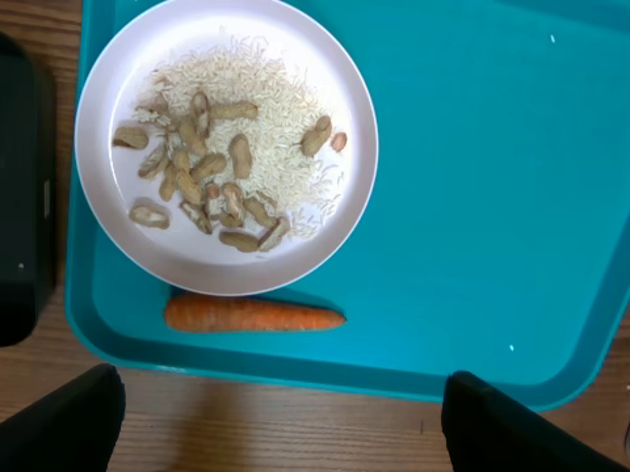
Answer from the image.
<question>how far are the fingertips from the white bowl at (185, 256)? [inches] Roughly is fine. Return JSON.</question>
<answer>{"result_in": 8}</answer>
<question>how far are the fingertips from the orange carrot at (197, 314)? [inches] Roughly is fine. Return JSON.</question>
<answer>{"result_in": 8}</answer>
